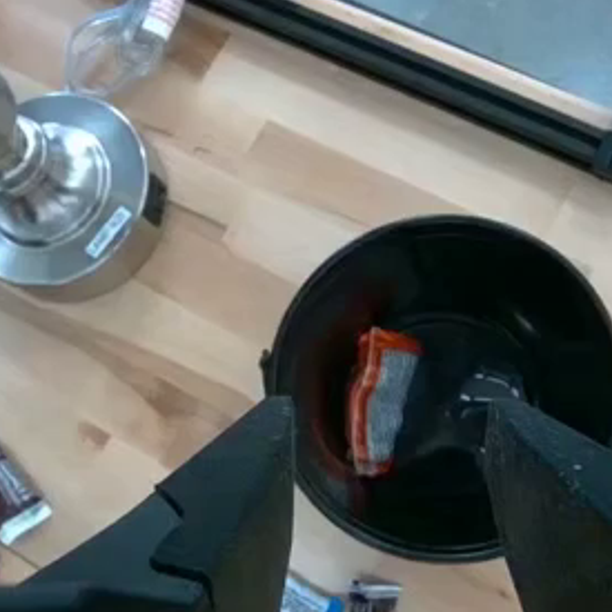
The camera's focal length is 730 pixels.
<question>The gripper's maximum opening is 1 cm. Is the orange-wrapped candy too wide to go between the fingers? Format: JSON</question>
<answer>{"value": true}</answer>
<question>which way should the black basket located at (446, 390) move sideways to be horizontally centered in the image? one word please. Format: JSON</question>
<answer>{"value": "left"}</answer>
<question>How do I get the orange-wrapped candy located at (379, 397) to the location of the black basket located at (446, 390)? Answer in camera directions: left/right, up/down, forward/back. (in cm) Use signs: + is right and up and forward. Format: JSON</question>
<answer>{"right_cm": 4, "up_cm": 0, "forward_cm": 1}</answer>
